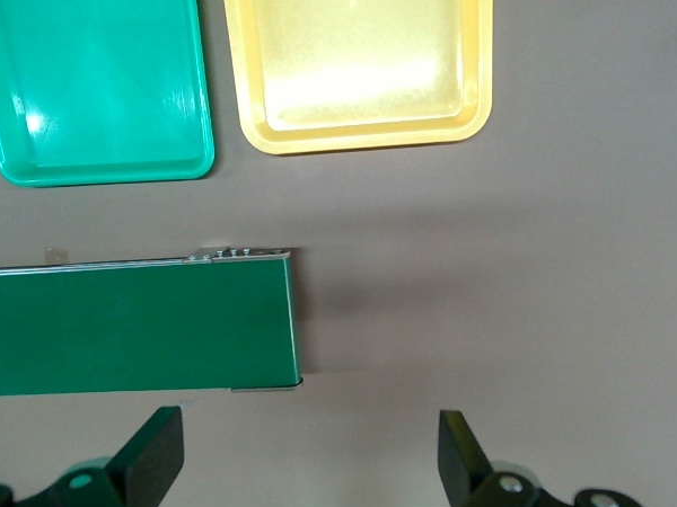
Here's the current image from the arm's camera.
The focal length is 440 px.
In the real scene, the conveyor at 133,322 and the spot at pixel 191,366 are separated by 0.080m, point to point.
Seen from the camera, the conveyor at 133,322 lies at a depth of 0.486m.
The spot at pixel 184,35 appears at a camera distance of 0.475m.
The camera sees the spot at pixel 191,366 at a depth of 0.496m.
